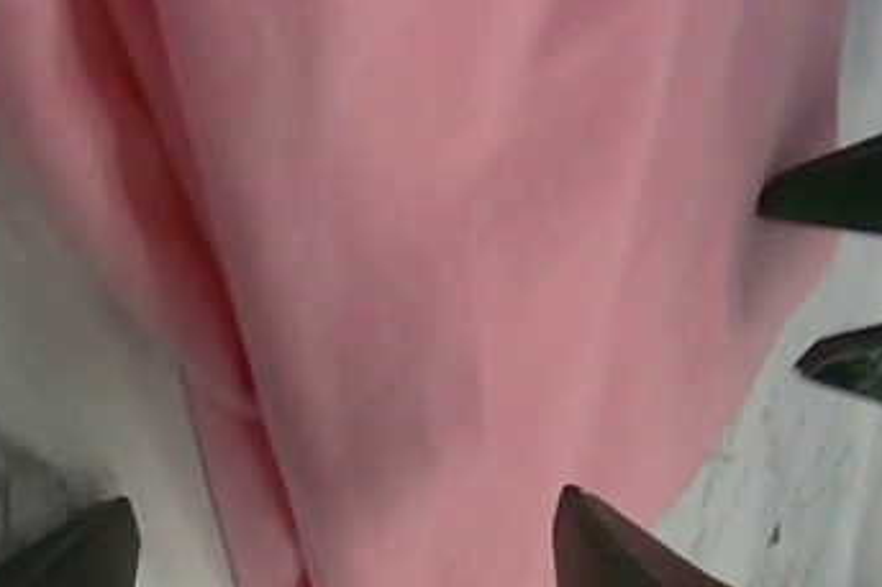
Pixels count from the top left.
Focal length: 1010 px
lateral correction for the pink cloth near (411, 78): Right
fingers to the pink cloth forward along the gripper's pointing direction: 3.7 cm
